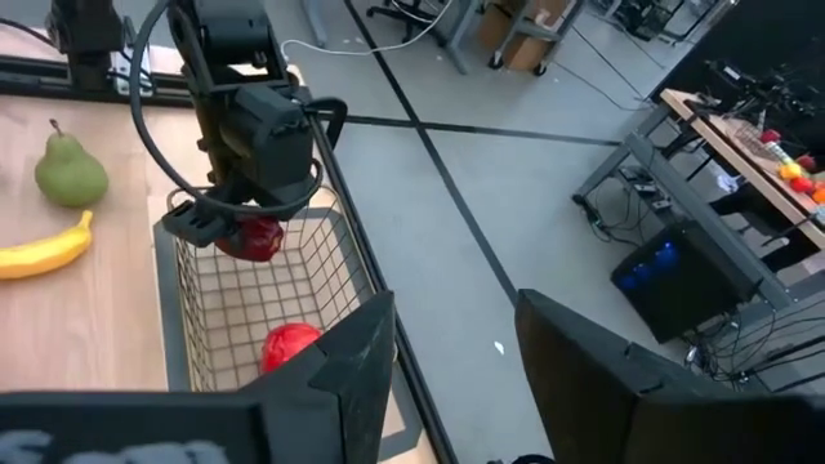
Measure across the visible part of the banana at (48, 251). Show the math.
Physical span ≈ 3.8 cm
Endpoints: (43, 238), (56, 268)
Span in pixels = √((56 − 43)² + (268 − 238)²) = 33 px
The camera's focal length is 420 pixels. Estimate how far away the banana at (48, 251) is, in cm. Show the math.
Depth = focal length × physical span ÷ span in pixels = 420 × 3.8 ÷ 33 = 48.4 cm
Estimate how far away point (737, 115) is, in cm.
244.1
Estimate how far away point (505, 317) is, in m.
1.926
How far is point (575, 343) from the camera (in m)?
0.074
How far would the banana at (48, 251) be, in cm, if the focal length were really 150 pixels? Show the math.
Depth = focal length × physical span ÷ span in pixels = 150 × 3.8 ÷ 33 = 17.3 cm
